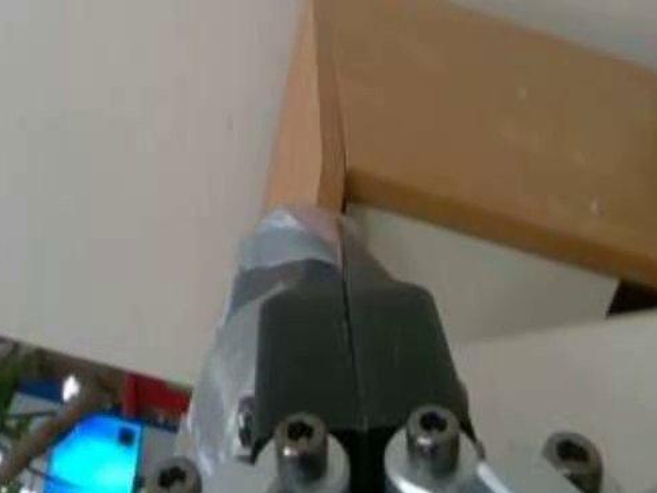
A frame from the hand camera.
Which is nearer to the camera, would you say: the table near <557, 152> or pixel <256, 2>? That's the table near <557, 152>.
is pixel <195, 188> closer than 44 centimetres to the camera no
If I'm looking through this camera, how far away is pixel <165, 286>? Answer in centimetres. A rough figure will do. Approximately 76 centimetres.
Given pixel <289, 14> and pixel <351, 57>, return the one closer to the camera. Pixel <351, 57> is closer.
